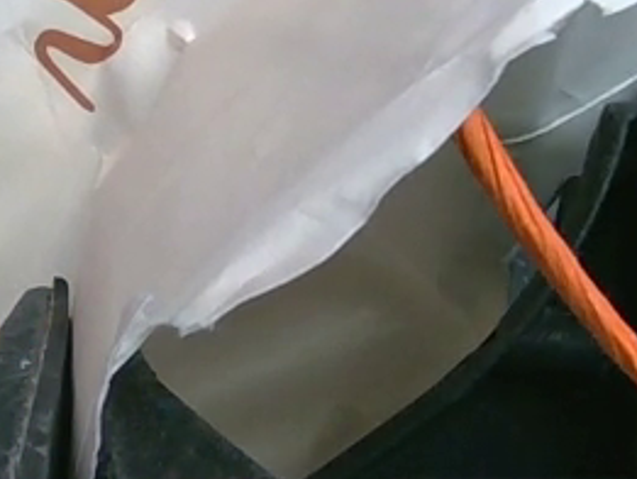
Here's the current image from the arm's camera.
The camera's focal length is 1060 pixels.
How far from the camera would you say the spot at 359,458 is?
Answer:
Approximately 6.9 in.
depth of the spot at 630,282
Answer:
Approximately 6.7 in.
Estimate the distance between the camera and the spot at 103,314.
Answer:
Approximately 4.5 in.
For the spot at 230,463 and the spot at 623,343, which is farther from the camera?
Answer:
The spot at 623,343.
Tell me the distance from the viewpoint to the spot at 181,64.
Answer:
Approximately 5.1 in.
i need the depth for the spot at 137,262
Answer:
Approximately 4.5 in.
